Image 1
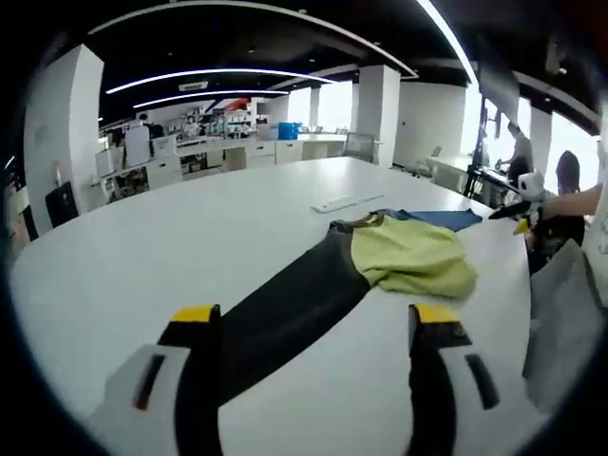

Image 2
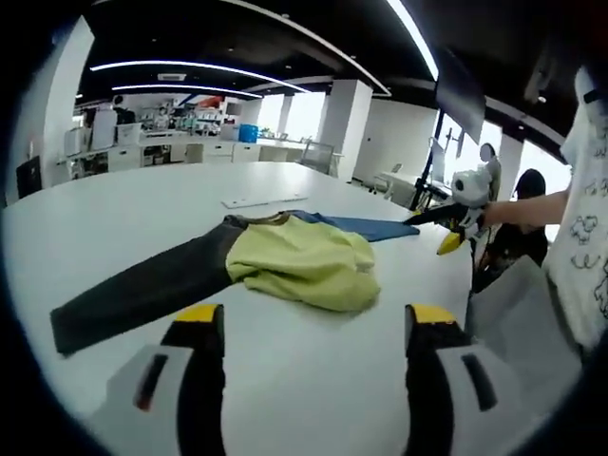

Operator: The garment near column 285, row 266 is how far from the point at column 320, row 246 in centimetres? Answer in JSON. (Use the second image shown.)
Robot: {"answer_cm": 12.0}
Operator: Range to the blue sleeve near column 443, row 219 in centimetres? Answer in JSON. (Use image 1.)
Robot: {"answer_cm": 52.7}
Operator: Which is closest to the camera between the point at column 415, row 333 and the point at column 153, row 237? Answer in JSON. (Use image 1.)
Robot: {"answer": "point at column 415, row 333"}
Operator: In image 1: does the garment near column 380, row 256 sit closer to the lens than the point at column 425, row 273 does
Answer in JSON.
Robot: {"answer": false}
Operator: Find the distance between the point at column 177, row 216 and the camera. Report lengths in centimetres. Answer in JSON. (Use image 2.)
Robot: {"answer_cm": 38.6}
